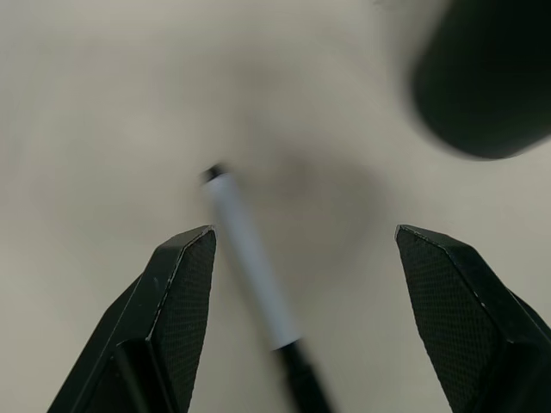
<question>Which one is closer to the lens, the white-barrelled marker seen at [251, 255] or the spot at pixel [461, 313], in this image?</question>
<answer>The spot at pixel [461, 313]</answer>
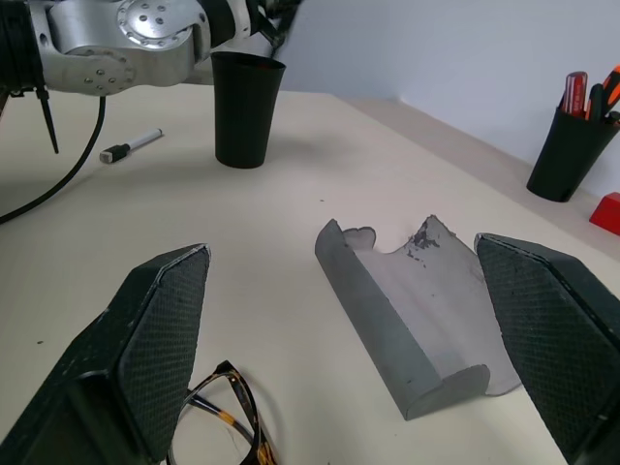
<question>Which one is closer to the lens, the spot at pixel [141, 65] or the spot at pixel [414, 444], in this image?</question>
<answer>The spot at pixel [414, 444]</answer>
